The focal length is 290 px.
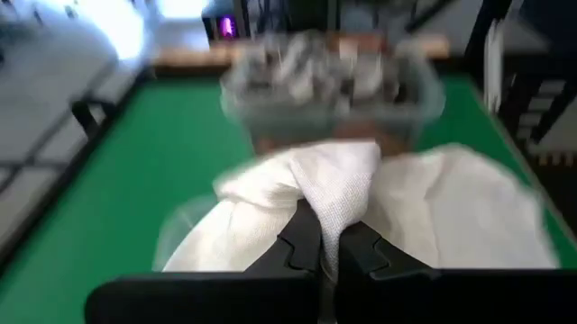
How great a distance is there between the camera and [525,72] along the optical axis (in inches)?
23.70

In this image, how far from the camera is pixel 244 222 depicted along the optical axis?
0.402 ft

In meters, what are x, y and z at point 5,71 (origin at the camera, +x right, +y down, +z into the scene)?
(-2.531, -0.824, 2.566)

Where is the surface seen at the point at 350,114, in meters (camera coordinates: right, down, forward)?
(0.068, -0.057, 0.336)

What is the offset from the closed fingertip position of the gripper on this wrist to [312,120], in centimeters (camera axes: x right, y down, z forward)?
(1.4, -6.9, 22.4)

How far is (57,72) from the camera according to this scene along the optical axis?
2.503 m

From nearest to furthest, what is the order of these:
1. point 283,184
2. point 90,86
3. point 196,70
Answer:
1. point 283,184
2. point 196,70
3. point 90,86

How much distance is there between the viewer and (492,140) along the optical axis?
19.25 inches

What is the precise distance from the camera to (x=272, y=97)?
0.331 meters

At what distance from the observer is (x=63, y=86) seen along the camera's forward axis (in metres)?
2.335

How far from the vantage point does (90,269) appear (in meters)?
0.368

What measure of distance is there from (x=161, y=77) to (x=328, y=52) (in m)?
0.465

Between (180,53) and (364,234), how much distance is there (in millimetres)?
816

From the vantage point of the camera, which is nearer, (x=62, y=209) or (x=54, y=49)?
(x=62, y=209)

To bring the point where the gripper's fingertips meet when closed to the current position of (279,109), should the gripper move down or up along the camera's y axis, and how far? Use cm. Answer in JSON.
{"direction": "up", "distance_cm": 8.1}

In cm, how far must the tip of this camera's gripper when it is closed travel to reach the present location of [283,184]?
1.8

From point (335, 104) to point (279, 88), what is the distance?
2.83 inches

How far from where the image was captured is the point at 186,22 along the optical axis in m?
3.088

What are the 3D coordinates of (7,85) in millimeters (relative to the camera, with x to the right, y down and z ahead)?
(-2352, -651, 2397)

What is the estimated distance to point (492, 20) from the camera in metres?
0.532

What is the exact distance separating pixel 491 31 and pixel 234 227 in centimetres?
63.6

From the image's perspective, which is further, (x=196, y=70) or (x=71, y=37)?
(x=71, y=37)

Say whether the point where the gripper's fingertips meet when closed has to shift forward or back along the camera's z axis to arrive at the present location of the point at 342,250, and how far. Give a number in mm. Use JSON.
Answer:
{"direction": "back", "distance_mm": 36}

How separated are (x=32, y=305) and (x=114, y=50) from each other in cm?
301.0

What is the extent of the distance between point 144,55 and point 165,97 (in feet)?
7.922

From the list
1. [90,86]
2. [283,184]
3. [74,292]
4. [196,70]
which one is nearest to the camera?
[283,184]

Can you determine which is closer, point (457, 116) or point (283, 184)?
point (283, 184)
